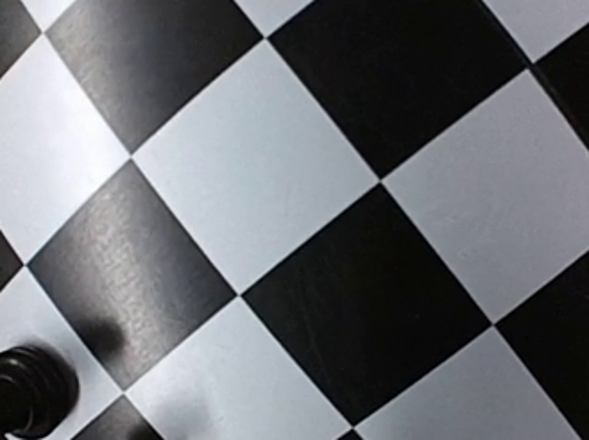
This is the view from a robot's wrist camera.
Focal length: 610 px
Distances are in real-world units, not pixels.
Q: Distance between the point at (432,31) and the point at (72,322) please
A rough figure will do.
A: About 85 mm.
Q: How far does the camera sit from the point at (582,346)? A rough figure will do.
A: About 98 mm.
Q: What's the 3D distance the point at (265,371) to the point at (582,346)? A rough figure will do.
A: About 57 mm.
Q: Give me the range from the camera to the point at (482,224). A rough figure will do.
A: About 99 mm.
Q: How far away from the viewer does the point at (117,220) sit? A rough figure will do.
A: About 109 mm.
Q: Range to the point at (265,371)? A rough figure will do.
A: About 107 mm.
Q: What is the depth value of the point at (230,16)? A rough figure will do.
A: About 103 mm.
